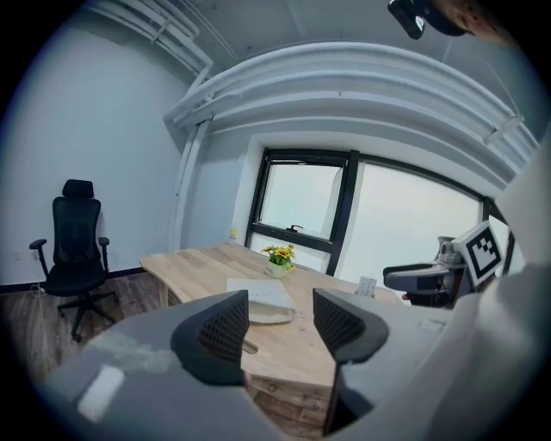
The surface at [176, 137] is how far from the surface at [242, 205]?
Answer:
About 139.0 cm.
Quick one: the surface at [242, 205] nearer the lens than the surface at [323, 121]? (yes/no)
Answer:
No.
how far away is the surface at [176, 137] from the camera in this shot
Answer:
About 126.5 cm.
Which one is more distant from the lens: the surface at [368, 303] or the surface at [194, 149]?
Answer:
The surface at [194, 149].
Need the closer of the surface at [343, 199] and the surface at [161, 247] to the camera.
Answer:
The surface at [343, 199].
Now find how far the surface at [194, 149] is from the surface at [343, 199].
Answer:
About 160.2 cm.
